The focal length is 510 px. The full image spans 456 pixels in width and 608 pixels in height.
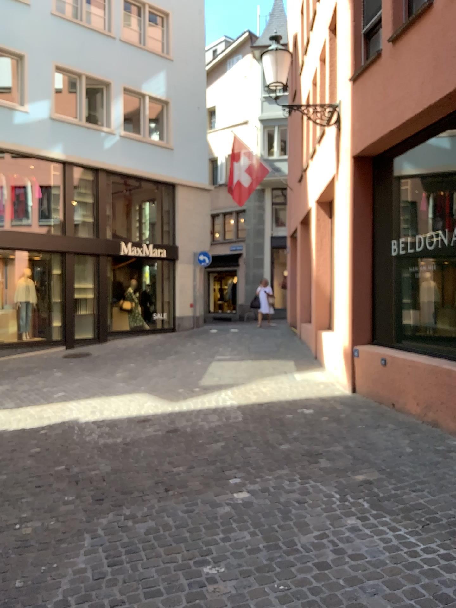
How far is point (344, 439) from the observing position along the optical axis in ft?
15.8

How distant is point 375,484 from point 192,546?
58.4 inches

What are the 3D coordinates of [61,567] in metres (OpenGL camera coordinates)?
(-0.94, -1.48, -2.85)

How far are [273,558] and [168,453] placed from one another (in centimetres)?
215

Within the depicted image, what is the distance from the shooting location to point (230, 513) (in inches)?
133

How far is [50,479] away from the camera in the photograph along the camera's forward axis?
428cm

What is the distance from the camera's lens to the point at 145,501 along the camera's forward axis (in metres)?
3.69

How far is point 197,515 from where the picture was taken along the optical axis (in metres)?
3.38

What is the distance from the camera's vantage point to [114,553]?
117 inches

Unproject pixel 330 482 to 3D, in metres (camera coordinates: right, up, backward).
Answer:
(0.76, -1.34, -3.81)

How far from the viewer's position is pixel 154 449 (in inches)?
194

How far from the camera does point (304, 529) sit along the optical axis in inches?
121

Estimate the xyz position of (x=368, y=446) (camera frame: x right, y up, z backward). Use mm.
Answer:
(1246, -1292, -4566)

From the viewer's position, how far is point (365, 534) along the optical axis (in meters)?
2.98
